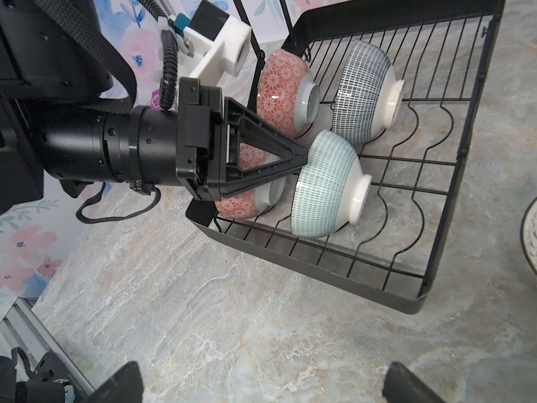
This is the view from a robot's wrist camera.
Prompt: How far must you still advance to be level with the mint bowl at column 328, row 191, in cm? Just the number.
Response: 17.5

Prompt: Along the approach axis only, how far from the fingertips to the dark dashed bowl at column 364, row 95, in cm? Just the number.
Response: 25.1

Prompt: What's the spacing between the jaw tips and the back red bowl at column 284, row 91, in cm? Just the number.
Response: 32.1

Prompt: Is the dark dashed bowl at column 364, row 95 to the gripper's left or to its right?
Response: right

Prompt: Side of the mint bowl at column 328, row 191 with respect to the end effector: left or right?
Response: right

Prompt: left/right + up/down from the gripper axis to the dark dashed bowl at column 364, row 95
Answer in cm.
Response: right: 10.5 and up: 8.5

